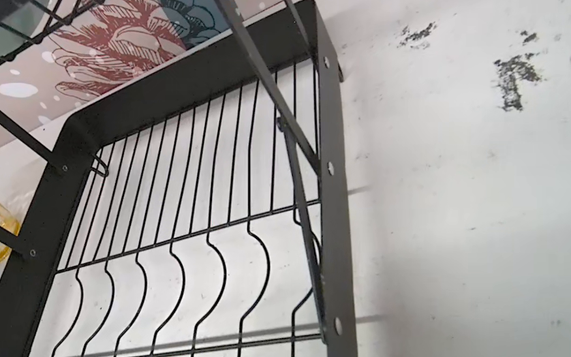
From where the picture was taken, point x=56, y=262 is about 398 millimeters away.
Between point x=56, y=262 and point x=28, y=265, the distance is 31 millimeters.
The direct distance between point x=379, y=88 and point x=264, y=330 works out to 206 millimeters.
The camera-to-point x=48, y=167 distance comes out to 421 millimeters.
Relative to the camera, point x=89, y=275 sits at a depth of 375 millimeters.
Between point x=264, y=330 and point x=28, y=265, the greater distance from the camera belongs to point x=28, y=265.
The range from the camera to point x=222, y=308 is 297 millimeters.
